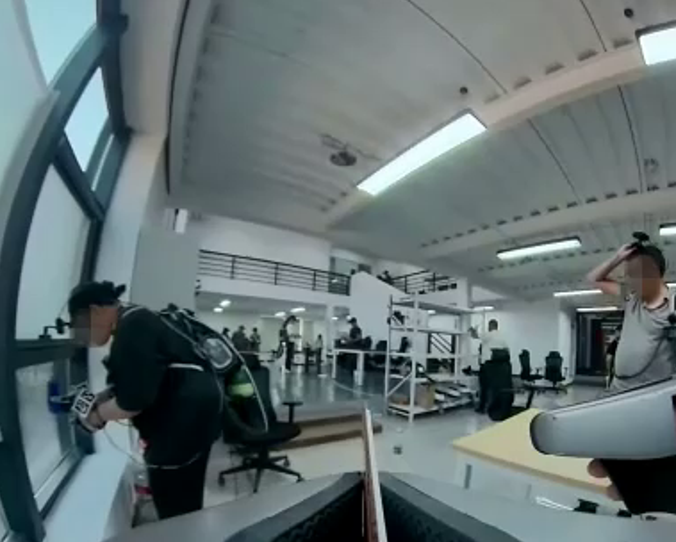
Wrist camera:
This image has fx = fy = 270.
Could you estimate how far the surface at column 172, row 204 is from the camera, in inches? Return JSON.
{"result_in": 115.3}
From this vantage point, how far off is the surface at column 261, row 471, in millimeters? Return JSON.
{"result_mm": 1599}
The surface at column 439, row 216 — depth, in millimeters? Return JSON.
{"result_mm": 3509}
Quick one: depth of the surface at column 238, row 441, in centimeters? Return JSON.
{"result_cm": 155.7}
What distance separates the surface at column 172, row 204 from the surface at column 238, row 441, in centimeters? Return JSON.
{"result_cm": 264.0}
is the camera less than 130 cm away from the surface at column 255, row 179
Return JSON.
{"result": false}
